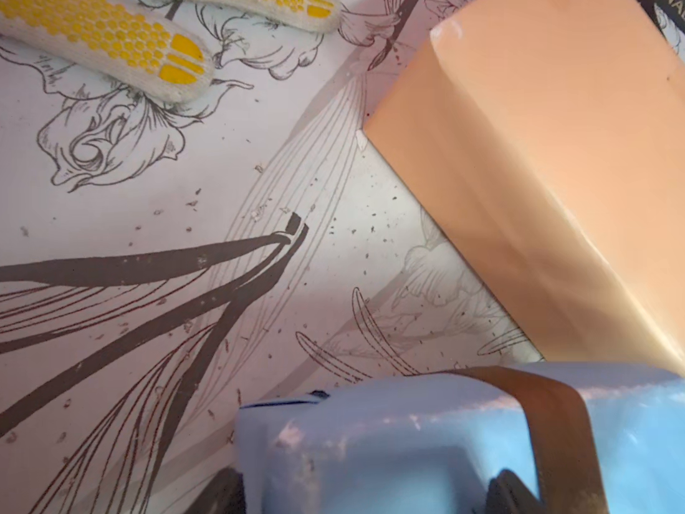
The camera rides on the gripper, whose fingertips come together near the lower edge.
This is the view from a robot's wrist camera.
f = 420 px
fingers to the bare peach box seen at (547, 126) how far
(Unit: inches)
5.2 in
